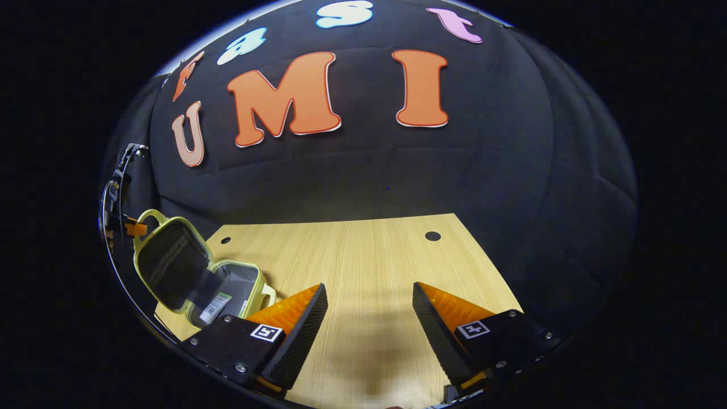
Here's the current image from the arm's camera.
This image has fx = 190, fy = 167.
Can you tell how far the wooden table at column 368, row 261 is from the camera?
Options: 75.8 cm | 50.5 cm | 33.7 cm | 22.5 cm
50.5 cm
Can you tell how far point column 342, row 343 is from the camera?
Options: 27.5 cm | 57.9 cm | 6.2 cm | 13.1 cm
27.5 cm
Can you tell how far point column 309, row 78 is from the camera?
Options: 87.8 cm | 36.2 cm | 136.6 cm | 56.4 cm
36.2 cm
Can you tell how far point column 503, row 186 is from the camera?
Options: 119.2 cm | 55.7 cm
55.7 cm
